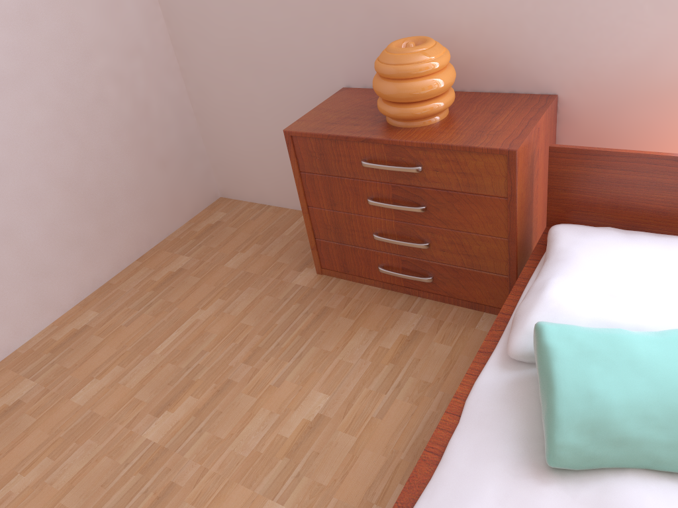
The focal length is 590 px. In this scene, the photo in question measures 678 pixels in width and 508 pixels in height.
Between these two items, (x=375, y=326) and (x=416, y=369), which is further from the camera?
(x=375, y=326)

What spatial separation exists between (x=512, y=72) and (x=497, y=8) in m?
0.21

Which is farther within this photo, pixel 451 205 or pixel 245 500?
pixel 451 205

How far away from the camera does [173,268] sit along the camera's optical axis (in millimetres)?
2587

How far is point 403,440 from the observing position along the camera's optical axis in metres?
1.63

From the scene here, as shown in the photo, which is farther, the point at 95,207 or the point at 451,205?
the point at 95,207

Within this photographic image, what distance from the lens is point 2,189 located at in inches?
84.0

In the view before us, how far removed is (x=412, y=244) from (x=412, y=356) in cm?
37

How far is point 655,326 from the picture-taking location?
132 centimetres

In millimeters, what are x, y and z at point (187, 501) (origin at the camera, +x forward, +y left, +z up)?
(1589, 411, -671)

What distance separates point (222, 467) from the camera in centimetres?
166

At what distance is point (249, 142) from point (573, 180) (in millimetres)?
1531

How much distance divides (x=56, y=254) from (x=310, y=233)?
40.8 inches

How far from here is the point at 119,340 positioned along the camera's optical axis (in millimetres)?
2225

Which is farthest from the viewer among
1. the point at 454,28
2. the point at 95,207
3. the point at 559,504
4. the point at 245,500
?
the point at 95,207

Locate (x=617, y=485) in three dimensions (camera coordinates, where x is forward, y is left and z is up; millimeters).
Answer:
(1077, -511, -426)

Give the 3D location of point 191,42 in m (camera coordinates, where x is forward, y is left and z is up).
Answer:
(2.58, 0.65, 0.93)

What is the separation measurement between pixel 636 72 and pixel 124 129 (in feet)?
6.45

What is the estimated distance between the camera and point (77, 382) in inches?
81.4

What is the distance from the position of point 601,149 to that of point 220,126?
69.0 inches

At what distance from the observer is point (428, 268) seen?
204cm

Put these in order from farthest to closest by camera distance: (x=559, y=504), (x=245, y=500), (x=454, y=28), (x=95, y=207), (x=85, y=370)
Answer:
(x=95, y=207) > (x=85, y=370) > (x=454, y=28) > (x=245, y=500) > (x=559, y=504)

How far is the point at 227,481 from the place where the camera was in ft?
5.31
